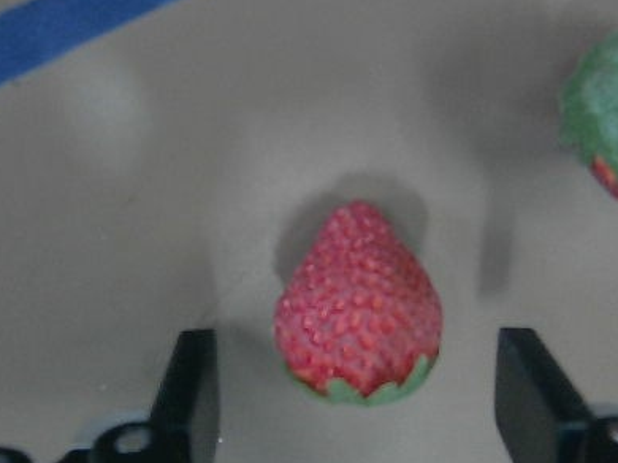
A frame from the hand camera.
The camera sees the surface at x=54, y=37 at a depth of 11 cm.
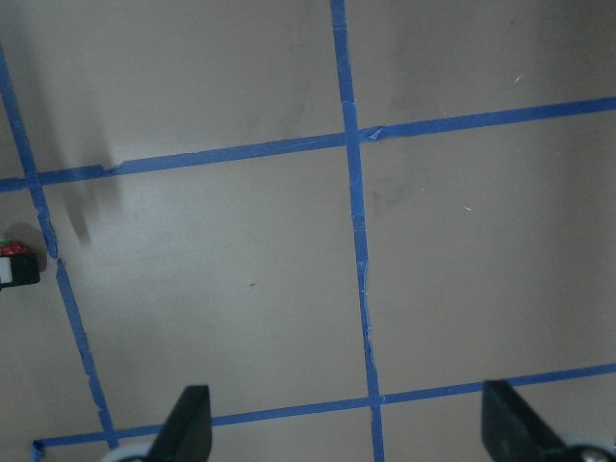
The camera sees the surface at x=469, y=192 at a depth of 35 cm.
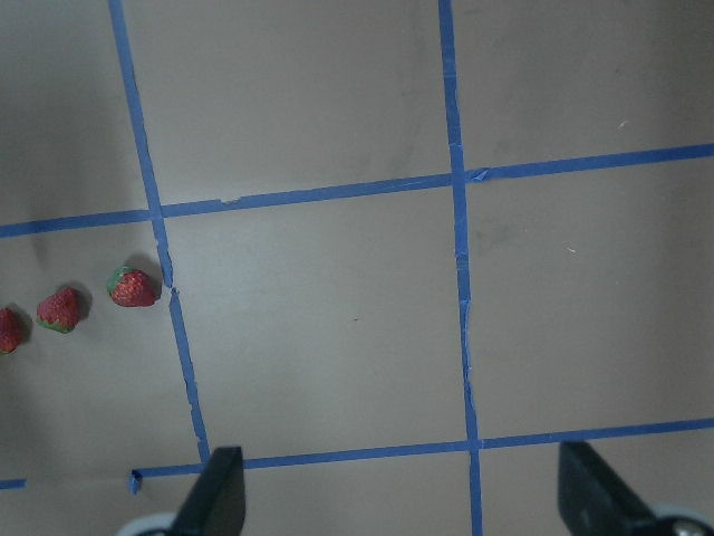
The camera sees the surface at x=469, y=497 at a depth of 47 cm.
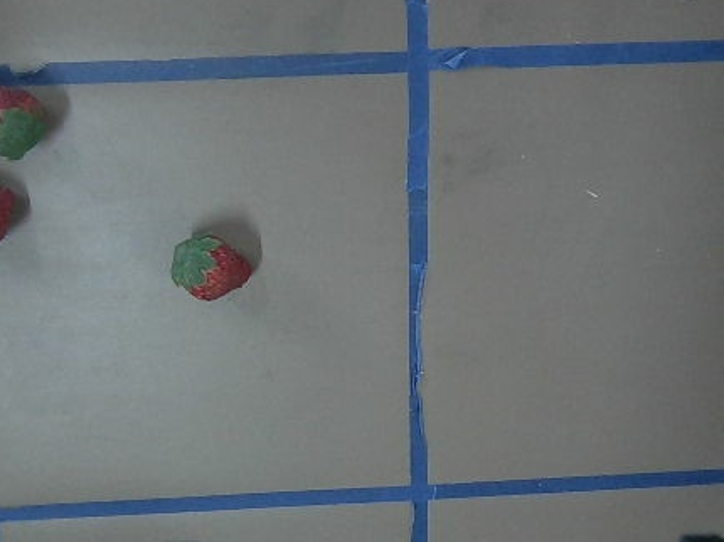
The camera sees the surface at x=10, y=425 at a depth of 42 cm.
